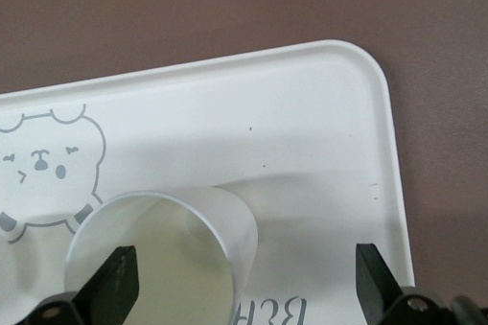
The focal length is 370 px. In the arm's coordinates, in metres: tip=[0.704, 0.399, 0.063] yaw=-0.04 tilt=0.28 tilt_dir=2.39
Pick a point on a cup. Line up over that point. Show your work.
Cup: at (193, 236)
Where the gripper would land: (246, 250)
Gap right in the image ≈ -0.050 m
Gap up in the image ≈ -0.010 m, after correcting for the viewing angle (in raw pixels, the point is above the landing spot)
Image right, in the arm's axes = (cos(yaw), sin(yaw)) = (cos(-0.04), sin(-0.04)) = (0.999, -0.040)
Image up, in the arm's axes = (-sin(yaw), cos(yaw)) = (0.040, 0.999)
Move = gap right × image right + gap up × image up = -0.050 × (0.999, -0.040) + (-0.010) × (0.040, 0.999) = (-0.050, -0.008) m
New position = tip + move = (0.704, 0.399) + (-0.050, -0.008) = (0.654, 0.391) m
Distance to move = √((-0.050)² + (-0.008)²) = 0.051 m
Lined up to begin with (within 0.02 m)? 0.051 ≥ 0.02, so no
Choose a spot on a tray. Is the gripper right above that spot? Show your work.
Tray: at (286, 127)
Where the gripper would land: (246, 250)
Gap right in the image ≈ 0.009 m
Gap up in the image ≈ 0.056 m
Image right, in the arm's axes = (cos(yaw), sin(yaw)) = (cos(-0.04), sin(-0.04)) = (0.999, -0.040)
Image up, in the arm's axes = (-sin(yaw), cos(yaw)) = (0.040, 0.999)
Move = gap right × image right + gap up × image up = 0.009 × (0.999, -0.040) + 0.056 × (0.040, 0.999) = (0.011, 0.056) m
New position = tip + move = (0.704, 0.399) + (0.011, 0.056) = (0.715, 0.455) m
Distance to move = √(0.011² + 0.056²) = 0.057 m
Lined up (within 0.02 m)? 0.057 ≥ 0.02, so no
